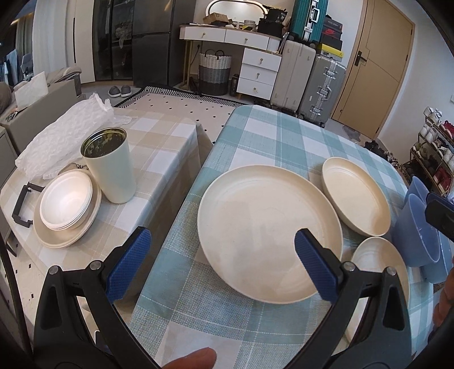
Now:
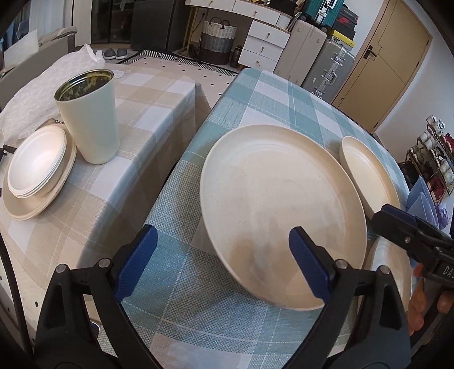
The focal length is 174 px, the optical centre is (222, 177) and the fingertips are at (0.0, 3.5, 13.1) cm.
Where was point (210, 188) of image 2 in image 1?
[205, 219]
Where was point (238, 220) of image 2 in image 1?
[227, 241]
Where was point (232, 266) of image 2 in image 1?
[223, 273]
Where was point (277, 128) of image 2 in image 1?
[260, 167]
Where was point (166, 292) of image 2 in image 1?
[177, 291]
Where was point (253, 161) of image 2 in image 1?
[239, 196]
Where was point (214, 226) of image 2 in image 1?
[208, 247]
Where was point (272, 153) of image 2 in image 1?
[256, 188]
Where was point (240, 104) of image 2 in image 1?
[231, 147]
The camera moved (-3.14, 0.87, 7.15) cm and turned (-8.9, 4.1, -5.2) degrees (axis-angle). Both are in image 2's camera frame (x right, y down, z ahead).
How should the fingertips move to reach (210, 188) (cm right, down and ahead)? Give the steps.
Match in image 1: (205, 219)
Lens distortion: small
Without the rotation = (205, 219) rotated by (8.9, -4.1, 5.2) degrees = (190, 189)
Disparity in x = 190 - 210 = -20 px
Pixels from centre = 190 - 222 = -32 px
Depth = (focal length × move right - pixels from centre × move ahead) / disparity = (174 × (-3.14) - (-32) × 7.15) / (-20) = (-546.36 - (-228.8)) / (-20) = -317.56 / (-20) = 15.9 cm
Right of the camera = (x - centre x) × depth / focal length = (210 - 222) × 15.9 / 174 = -1.1 cm
Down from the camera = (y - centre y) × depth / focal length = (188 - 177) × 15.9 / 174 = 1.0 cm
Offset = (right, down, depth) - fingertips = (-1.1, 1.0, 15.9) - (0.0, 3.5, 13.1) = (-1.1, -2.5, 2.8) cm
Would the fingertips close on that exact spot? no
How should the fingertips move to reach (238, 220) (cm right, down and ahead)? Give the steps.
Match in image 1: (227, 241)
Lens distortion: small
Without the rotation = (227, 241) rotated by (8.9, -4.1, 5.2) degrees = (210, 211)
Disparity in x = 210 - 238 = -28 px
Pixels from centre = 210 - 222 = -12 px
Depth = (focal length × move right - pixels from centre × move ahead) / disparity = (174 × (-3.14) - (-12) × 7.15) / (-28) = (-546.36 - (-85.8)) / (-28) = -460.56 / (-28) = 16.4 cm
Right of the camera = (x - centre x) × depth / focal length = (238 - 222) × 16.4 / 174 = 1.5 cm
Down from the camera = (y - centre y) × depth / focal length = (220 - 177) × 16.4 / 174 = 4.1 cm
Offset = (right, down, depth) - fingertips = (1.5, 4.1, 16.4) - (0.0, 3.5, 13.1) = (1.5, 0.6, 3.3) cm
Would the fingertips close on that exact spot? no
